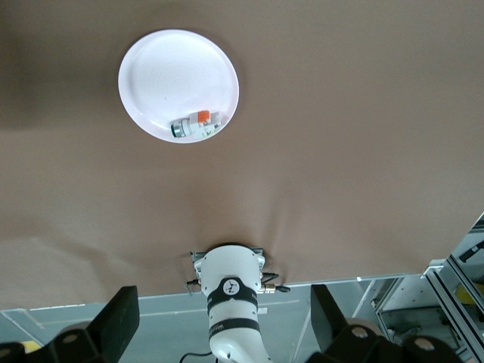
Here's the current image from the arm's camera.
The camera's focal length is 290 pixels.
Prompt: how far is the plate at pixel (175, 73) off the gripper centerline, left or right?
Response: left by 9.0 cm

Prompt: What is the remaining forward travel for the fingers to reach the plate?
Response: 31.0 cm

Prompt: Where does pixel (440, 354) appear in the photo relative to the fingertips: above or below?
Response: below

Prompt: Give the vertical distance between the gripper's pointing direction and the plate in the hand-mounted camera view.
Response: up by 19.3 cm

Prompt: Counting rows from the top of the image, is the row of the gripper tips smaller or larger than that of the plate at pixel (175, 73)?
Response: larger

